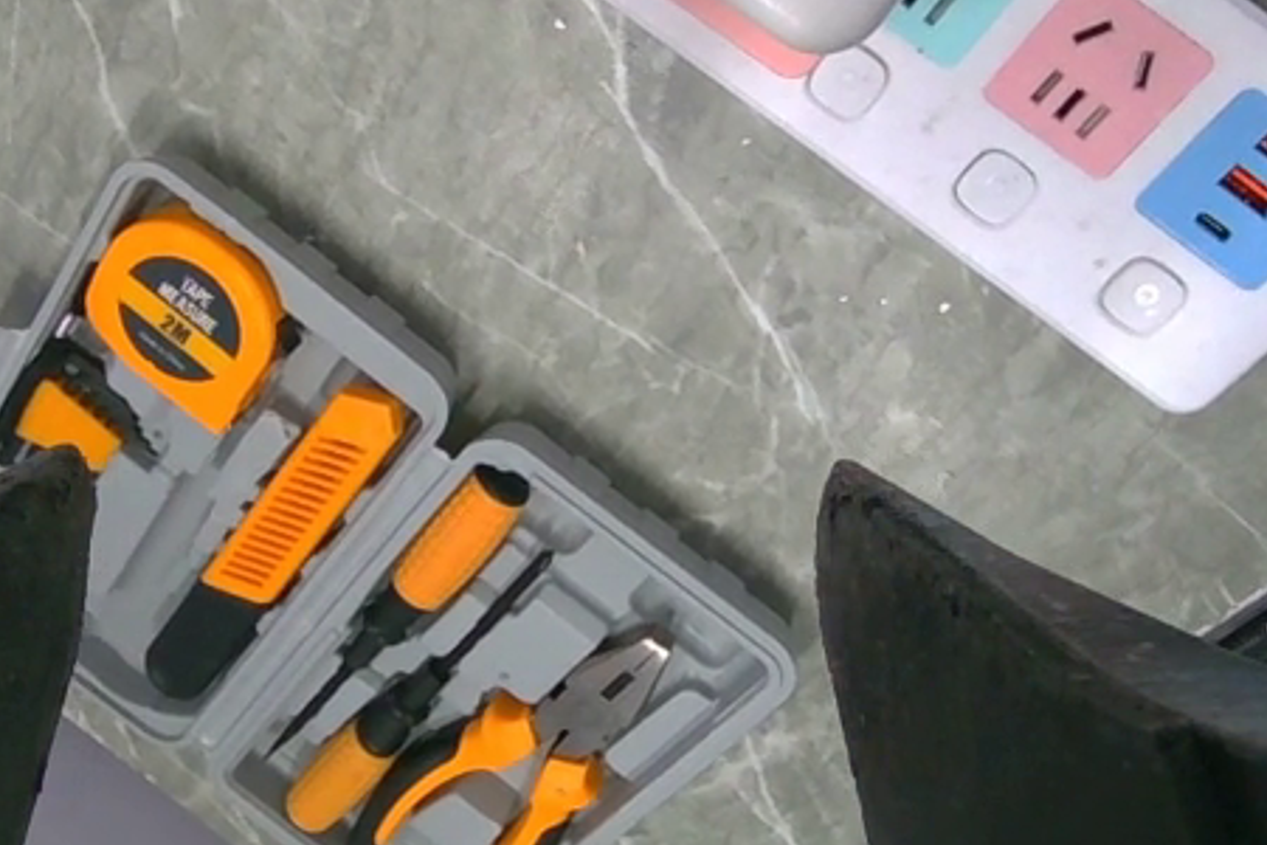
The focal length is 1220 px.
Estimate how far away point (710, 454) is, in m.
0.360
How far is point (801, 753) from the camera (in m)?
0.394
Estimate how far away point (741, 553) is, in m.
0.370
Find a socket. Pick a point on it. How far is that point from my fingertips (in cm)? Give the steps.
Where the fingertips would meet: at (453, 477), depth ≈ 14.9 cm
Socket: at (1107, 66), depth ≈ 26.0 cm
Ahead = object depth − fingertip depth = 26.0 − 14.9 = 11.1 cm
Right of the fingertips ≈ 13.6 cm
Down from the fingertips ≈ -7.5 cm
Distance = √(ahead² + right² + down²) = √(11.1² + 13.6² + (-7.5)²) = 19.1 cm
